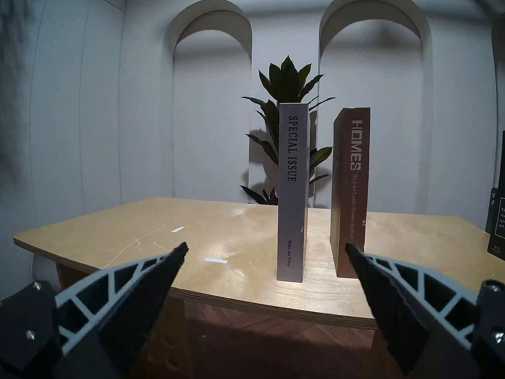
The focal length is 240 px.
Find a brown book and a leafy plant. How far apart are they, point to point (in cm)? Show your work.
Brown book: at (351, 127), depth ≈ 35.1 cm
Leafy plant: at (285, 84), depth ≈ 138.8 cm
Gap in the image plane ≈ 51.7 cm
Depth gap = 138.8 - 35.1 = 103.7 cm
Total distance = √(gap in the image plane² + depth gap²) = √(51.7² + 103.7²) = 115.9 cm
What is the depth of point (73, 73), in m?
1.49
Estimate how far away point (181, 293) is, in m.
0.34
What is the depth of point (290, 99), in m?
1.42
